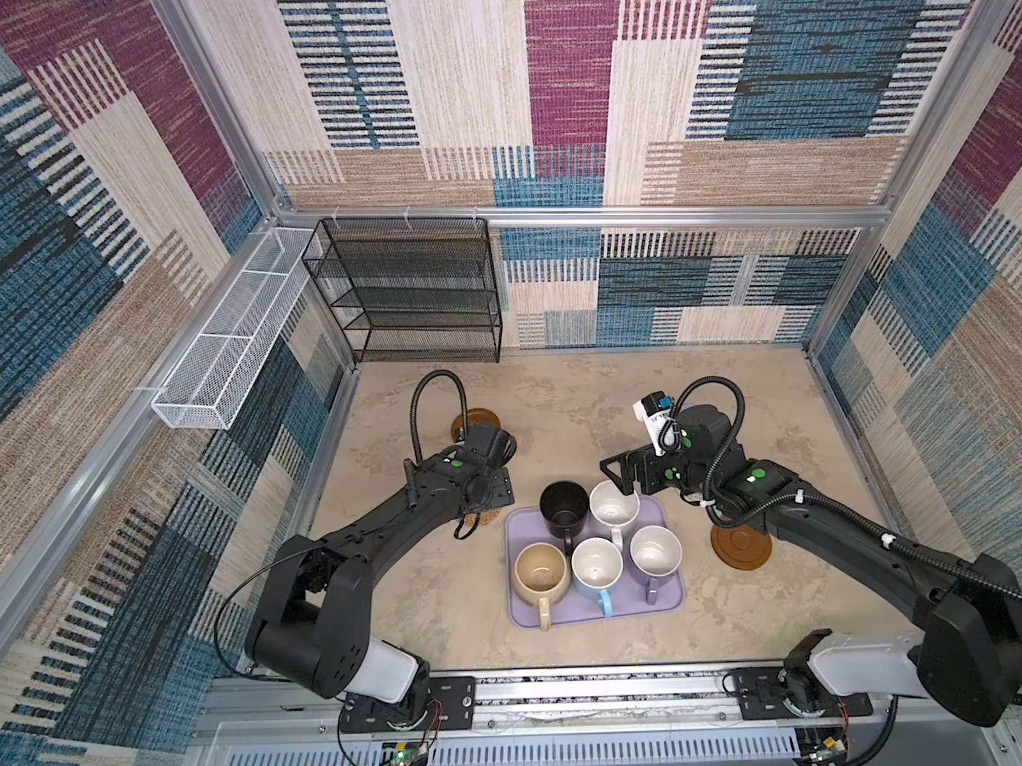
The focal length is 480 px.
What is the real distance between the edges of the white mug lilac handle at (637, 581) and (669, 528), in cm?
10.6
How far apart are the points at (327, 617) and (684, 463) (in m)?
0.470
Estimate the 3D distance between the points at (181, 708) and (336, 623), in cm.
52.7
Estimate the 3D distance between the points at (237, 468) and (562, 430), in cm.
61.4
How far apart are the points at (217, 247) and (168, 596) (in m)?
0.547
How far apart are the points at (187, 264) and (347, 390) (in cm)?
49.9
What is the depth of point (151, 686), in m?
0.665
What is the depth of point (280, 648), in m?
0.441
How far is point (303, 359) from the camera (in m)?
1.064
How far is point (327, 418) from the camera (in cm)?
116.1
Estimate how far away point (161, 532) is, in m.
0.688
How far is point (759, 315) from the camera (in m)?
1.199
